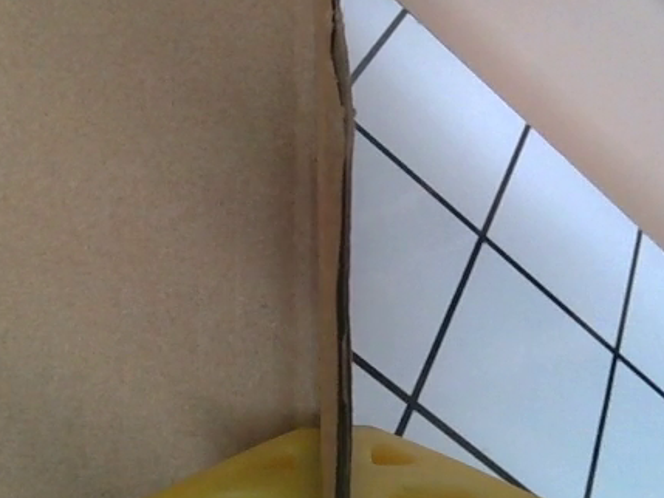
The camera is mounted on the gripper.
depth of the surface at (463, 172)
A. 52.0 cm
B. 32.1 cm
B
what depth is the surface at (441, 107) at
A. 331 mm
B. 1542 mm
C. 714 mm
A
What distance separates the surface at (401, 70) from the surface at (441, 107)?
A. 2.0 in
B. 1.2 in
B
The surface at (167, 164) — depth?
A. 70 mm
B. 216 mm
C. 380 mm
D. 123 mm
D
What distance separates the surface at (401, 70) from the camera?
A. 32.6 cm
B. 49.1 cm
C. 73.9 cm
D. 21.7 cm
A
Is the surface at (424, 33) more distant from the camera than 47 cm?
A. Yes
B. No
B
